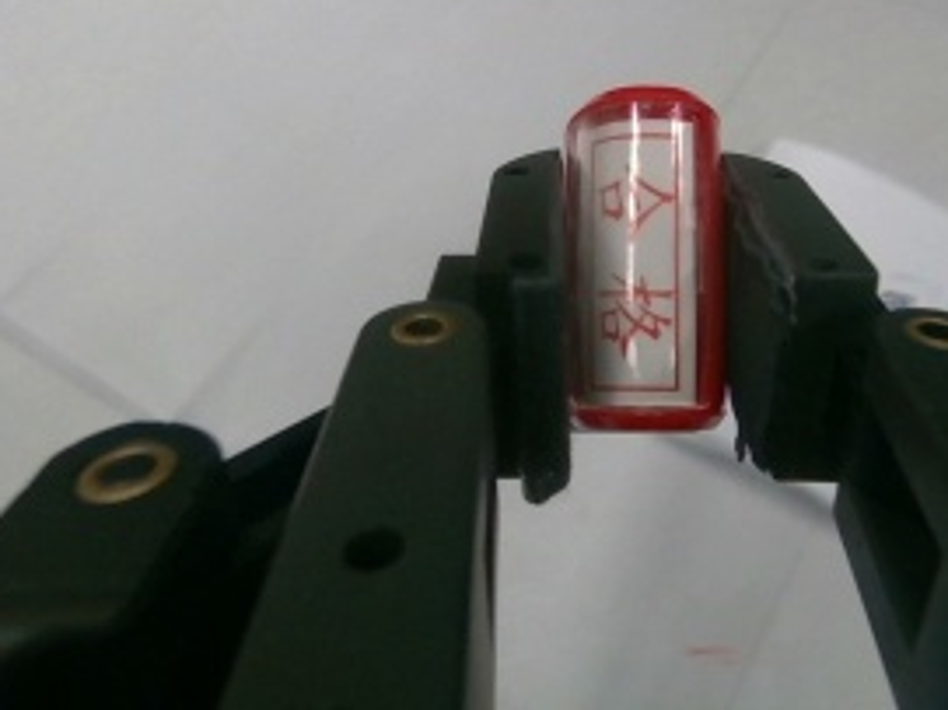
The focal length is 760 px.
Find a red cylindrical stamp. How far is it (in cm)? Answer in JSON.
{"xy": [645, 386], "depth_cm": 10.2}
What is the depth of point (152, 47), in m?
0.300
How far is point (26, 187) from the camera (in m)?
0.269
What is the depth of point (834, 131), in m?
0.285
